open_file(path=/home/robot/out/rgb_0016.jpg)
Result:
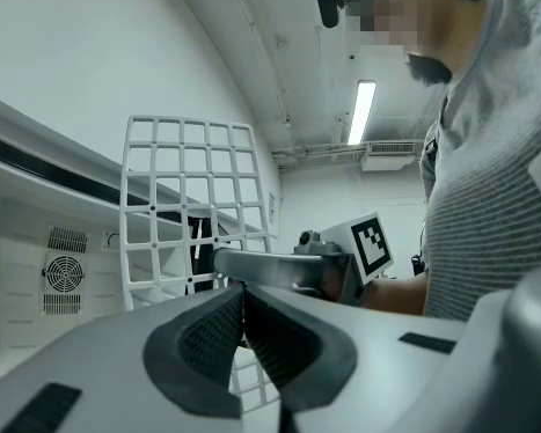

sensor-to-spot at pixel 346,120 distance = 2.7 metres
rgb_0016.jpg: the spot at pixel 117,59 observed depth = 0.5 metres
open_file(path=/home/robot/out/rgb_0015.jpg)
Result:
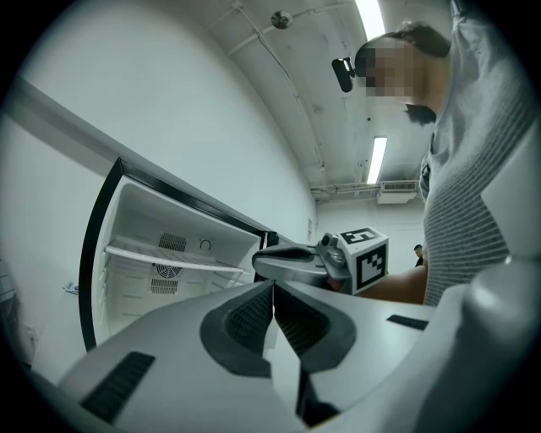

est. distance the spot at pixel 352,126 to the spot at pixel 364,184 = 1.5 metres
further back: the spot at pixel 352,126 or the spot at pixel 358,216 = The spot at pixel 358,216
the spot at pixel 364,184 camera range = 2.7 metres
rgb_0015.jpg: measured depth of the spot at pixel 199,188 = 0.8 metres
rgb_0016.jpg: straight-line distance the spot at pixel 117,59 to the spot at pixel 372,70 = 2.8 metres
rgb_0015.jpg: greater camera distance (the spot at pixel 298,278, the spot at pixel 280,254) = The spot at pixel 280,254
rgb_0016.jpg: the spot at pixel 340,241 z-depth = 0.2 metres
